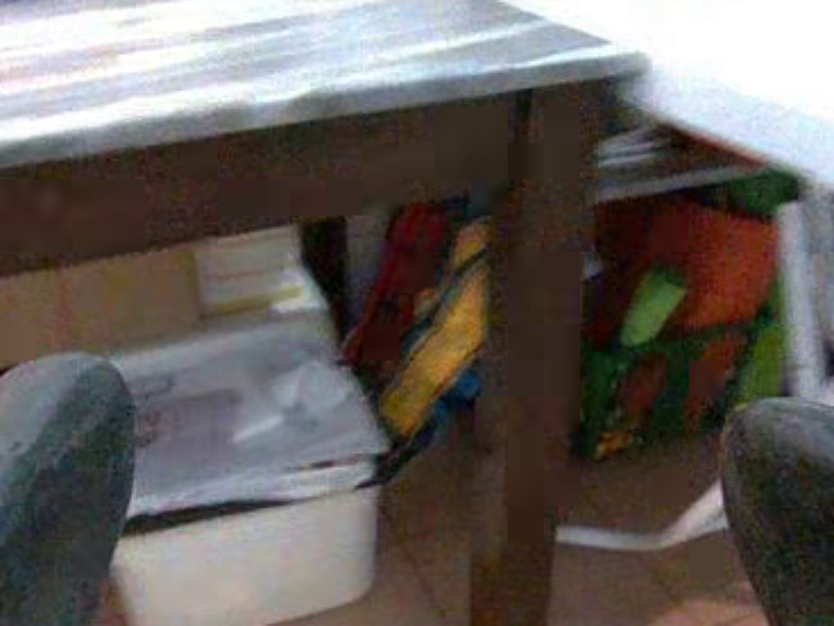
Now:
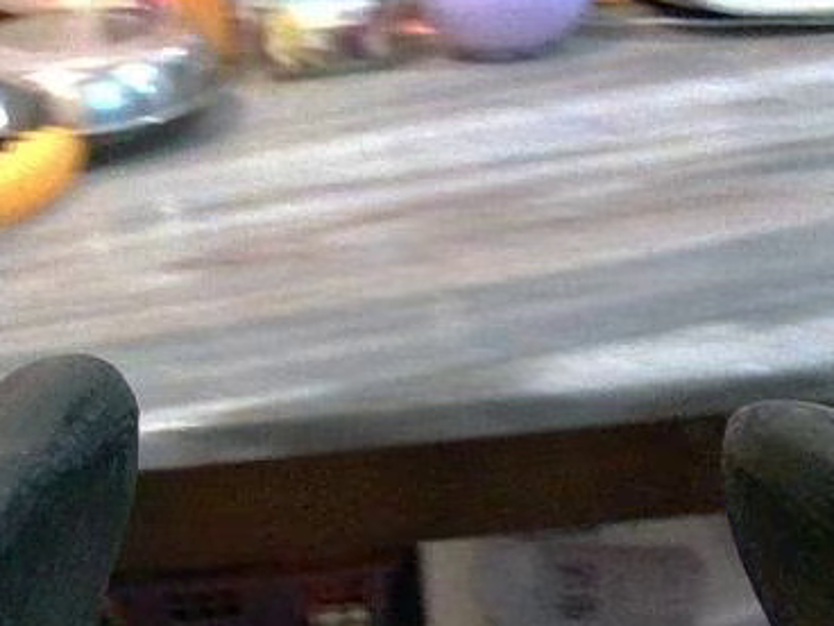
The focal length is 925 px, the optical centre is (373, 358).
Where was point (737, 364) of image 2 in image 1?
[33, 137]
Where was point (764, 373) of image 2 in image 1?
[48, 141]
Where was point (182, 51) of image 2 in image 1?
out of view
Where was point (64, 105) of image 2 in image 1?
out of view
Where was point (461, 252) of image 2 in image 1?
out of view
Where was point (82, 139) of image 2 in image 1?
out of view
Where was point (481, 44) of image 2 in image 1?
out of view
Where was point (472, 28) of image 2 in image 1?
out of view
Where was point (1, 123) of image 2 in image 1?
out of view
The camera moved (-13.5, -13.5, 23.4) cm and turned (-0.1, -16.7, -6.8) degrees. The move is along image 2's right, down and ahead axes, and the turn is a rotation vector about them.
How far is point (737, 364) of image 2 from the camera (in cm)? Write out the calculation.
In image 1: (33, 137)
Lens distortion: small
Without the rotation = (33, 137) rotated by (0.1, 16.7, 6.8) degrees = (343, 127)
Shift in x = 343 - 737 = -394 px
Pixels from centre = 343 - 373 = -30 px
Depth = (focal length · move right - pixels from centre · move ahead) / shift = (925 · (-13.5) - (-30) · 23.4) / (-394) = (-12487.5 - (-702)) / (-394) = -11785.5 / (-394) = 29.9 cm
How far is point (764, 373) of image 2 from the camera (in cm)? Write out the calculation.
In image 1: (48, 141)
Lens distortion: small
Without the rotation = (48, 141) rotated by (0.1, 16.7, 6.8) degrees = (355, 131)
Shift in x = 355 - 764 = -409 px
Pixels from centre = 355 - 373 = -18 px
Depth = (focal length · move right - pixels from centre · move ahead) / shift = (925 · (-13.5) - (-18) · 23.4) / (-409) = (-12487.5 - (-421.2)) / (-409) = -12066.3 / (-409) = 29.5 cm
